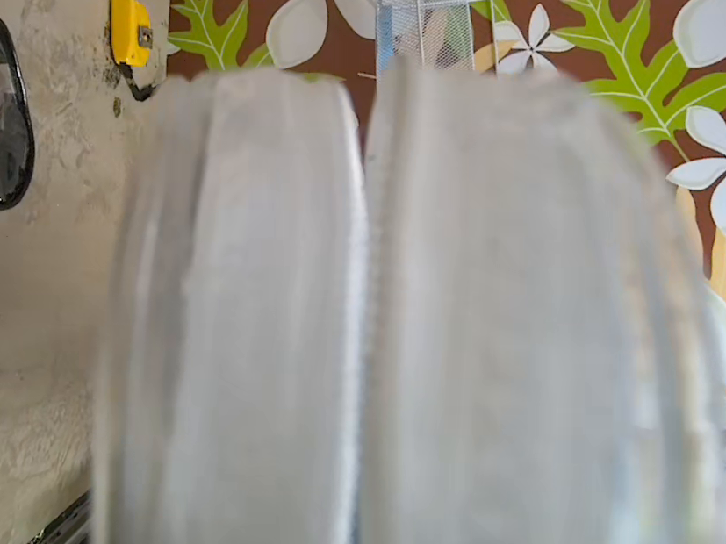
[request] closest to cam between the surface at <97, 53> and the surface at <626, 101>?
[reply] the surface at <97, 53>
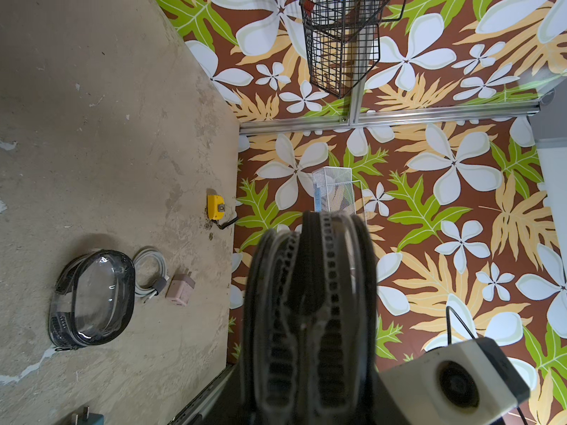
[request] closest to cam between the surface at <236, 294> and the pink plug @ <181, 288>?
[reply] the pink plug @ <181, 288>
